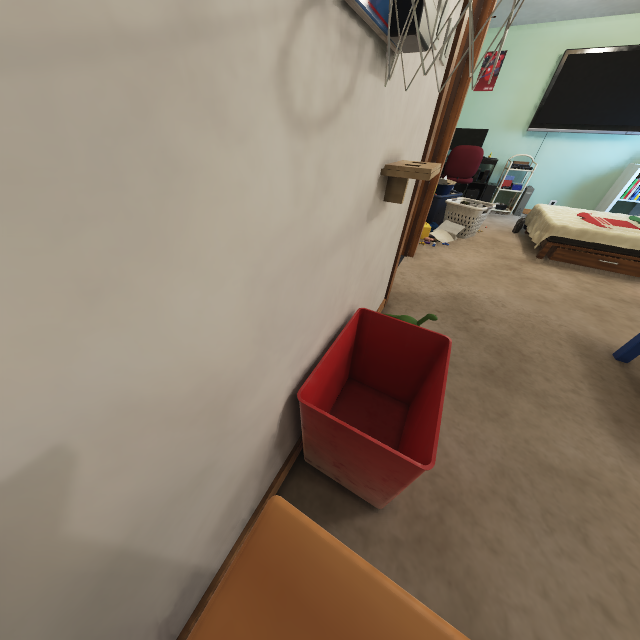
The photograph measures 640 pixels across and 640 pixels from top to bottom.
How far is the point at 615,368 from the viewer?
123.0 cm

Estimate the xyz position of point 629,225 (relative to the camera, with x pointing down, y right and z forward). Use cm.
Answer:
(-90.4, 296.2, 216.0)

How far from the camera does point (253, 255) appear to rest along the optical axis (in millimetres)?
295

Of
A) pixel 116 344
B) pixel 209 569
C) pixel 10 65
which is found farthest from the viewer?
pixel 209 569

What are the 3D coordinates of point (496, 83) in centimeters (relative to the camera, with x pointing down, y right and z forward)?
(-341.0, 254.5, 325.5)

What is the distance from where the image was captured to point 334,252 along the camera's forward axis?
20.69 inches

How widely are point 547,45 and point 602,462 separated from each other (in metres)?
4.91

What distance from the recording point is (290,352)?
50.0cm

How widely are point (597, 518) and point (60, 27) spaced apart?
1.44 metres

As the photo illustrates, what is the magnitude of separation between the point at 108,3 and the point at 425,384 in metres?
0.97

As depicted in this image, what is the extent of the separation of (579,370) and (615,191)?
389.5cm

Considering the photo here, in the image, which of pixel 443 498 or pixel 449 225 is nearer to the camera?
pixel 443 498

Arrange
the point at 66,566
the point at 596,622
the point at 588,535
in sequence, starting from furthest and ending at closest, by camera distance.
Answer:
the point at 588,535, the point at 596,622, the point at 66,566

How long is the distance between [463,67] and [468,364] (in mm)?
1869

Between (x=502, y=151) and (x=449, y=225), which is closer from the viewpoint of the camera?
(x=449, y=225)

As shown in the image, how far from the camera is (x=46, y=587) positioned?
20.7 cm

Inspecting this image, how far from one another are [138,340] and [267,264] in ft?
0.59

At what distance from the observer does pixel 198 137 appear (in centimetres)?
19.0

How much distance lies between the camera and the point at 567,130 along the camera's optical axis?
3.10 meters

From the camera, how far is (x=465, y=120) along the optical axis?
3.60 metres

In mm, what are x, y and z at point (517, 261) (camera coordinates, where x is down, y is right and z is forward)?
(-592, 1998, 2284)

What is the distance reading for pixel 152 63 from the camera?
0.15 meters
